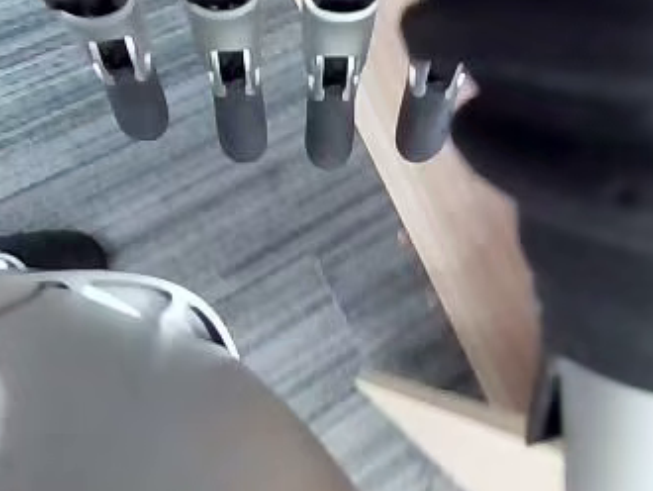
The estimated depth of the spot at column 125, row 153 from the camera is 0.592 metres.
In the comparison between the spot at column 331, row 22 and the spot at column 68, row 115, the closer to the camera is the spot at column 331, row 22.
The distance between the lens and the spot at column 236, row 48 is 0.142 metres.
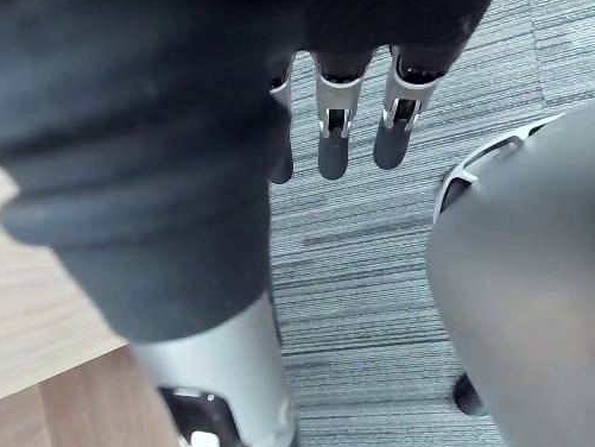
The estimated depth of the spot at column 369, row 194 from the camera is 0.594 metres.
In the comparison between the spot at column 565, row 176 and the spot at column 466, row 114, the closer to the camera is the spot at column 565, row 176.
The distance between the lens and the spot at column 506, row 119 is 0.545 metres.
